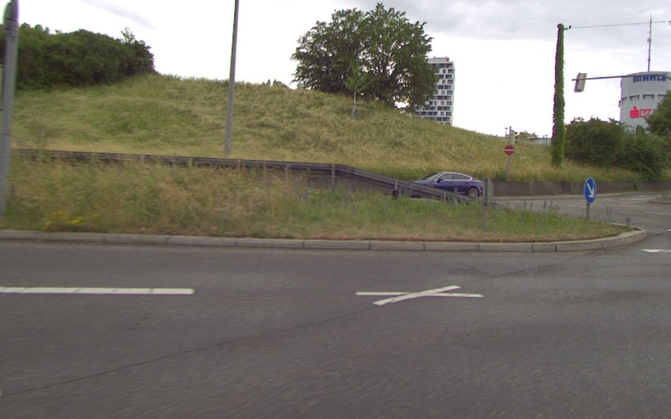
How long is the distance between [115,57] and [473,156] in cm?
2720

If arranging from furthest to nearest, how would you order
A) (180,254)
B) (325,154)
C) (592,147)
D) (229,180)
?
(592,147)
(325,154)
(229,180)
(180,254)

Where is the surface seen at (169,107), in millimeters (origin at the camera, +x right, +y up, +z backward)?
(-10788, 6364, -32192)

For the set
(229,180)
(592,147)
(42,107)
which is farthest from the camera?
(592,147)

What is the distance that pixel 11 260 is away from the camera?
7410 millimetres

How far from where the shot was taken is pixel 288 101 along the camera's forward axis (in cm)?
3785

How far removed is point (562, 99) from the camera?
36.2 metres

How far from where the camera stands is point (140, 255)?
8.03m

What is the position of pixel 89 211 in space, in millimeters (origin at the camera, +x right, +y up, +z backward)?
(-4710, -27, -9574)

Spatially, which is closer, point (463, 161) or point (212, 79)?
point (463, 161)

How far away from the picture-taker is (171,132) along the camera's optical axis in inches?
1139

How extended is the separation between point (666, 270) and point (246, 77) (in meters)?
40.1

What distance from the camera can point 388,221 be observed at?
36.3 ft

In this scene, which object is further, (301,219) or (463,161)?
(463,161)

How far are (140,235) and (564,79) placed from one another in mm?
34900

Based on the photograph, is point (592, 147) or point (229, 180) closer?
point (229, 180)

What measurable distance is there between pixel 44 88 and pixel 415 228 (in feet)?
110

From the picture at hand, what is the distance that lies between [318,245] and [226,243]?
1.67 meters

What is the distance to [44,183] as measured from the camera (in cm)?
1098

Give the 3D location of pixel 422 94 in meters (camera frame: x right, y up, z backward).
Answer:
(7.83, 10.02, -45.55)

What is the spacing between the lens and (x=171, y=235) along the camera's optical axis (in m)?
9.27

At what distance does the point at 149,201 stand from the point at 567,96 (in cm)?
3373

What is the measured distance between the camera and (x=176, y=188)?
10.5m
